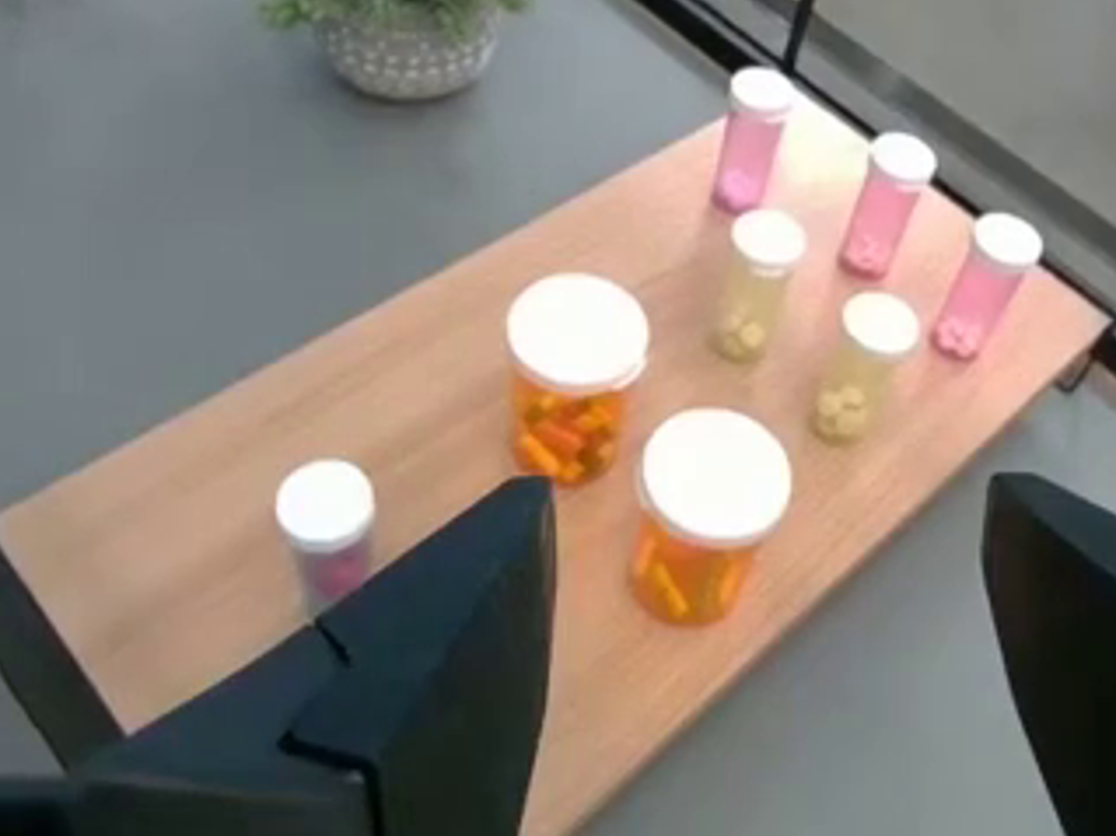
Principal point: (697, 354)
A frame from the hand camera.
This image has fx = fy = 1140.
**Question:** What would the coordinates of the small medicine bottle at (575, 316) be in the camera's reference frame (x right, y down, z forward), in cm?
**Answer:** (-3.7, -1.1, 36.1)

